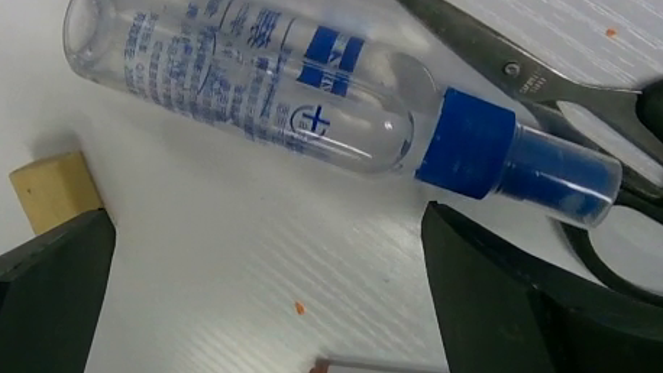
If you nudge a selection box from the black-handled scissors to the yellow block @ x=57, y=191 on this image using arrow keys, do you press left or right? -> left
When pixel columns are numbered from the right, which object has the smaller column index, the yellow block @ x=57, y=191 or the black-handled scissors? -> the black-handled scissors
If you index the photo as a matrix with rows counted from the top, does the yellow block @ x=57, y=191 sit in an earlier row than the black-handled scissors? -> no
